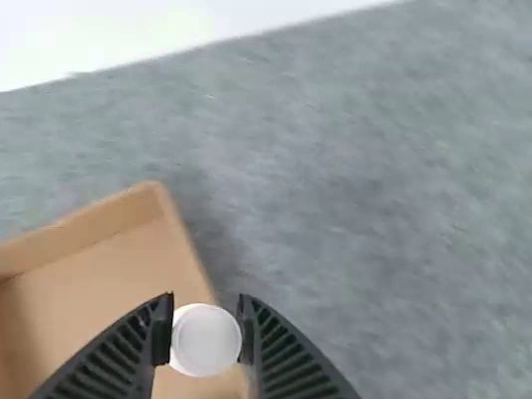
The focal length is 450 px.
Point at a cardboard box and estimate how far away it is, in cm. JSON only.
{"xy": [22, 304], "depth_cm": 35.2}
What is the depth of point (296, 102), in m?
0.36
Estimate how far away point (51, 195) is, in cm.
38.1
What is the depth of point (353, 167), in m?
0.34
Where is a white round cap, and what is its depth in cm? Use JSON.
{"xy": [207, 334], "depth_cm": 12.8}
